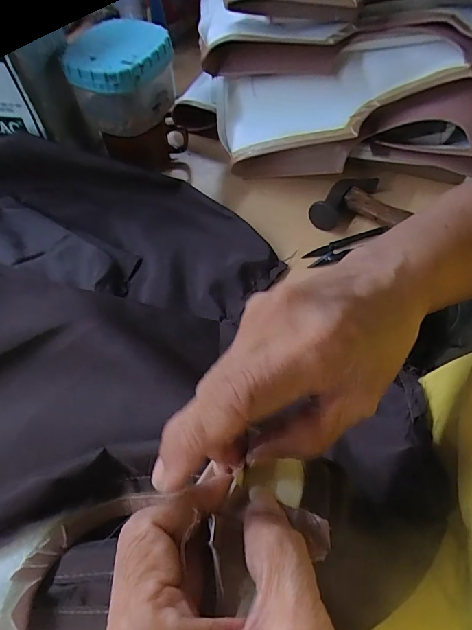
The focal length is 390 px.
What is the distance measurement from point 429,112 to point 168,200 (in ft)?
0.98

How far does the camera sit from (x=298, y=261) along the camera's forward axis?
41.8 centimetres

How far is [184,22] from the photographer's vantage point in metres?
0.67

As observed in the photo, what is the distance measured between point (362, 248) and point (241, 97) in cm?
35.5

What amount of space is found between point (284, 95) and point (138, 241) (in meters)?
0.24

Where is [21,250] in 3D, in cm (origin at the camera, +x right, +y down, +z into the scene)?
(-21.7, -6.5, 39.1)

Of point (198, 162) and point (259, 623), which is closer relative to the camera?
point (259, 623)

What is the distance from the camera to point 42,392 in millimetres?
276

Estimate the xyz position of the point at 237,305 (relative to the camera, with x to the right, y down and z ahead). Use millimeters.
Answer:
(1, -9, 376)

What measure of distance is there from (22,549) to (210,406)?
0.19m

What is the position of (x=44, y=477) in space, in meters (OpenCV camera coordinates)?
(-0.116, 0.099, 0.235)

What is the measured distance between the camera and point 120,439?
25.3 centimetres

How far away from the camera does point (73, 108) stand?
429 mm

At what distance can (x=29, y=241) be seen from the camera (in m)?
0.41

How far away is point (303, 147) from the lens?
43.0 cm

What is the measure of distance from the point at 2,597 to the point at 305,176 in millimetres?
468

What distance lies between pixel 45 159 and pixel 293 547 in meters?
0.45

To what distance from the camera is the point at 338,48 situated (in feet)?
1.34

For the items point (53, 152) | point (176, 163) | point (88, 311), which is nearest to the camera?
point (88, 311)

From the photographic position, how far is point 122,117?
0.41m

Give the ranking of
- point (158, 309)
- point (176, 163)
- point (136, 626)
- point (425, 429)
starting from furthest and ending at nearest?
point (176, 163) → point (158, 309) → point (425, 429) → point (136, 626)

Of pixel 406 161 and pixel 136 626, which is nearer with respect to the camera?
pixel 136 626
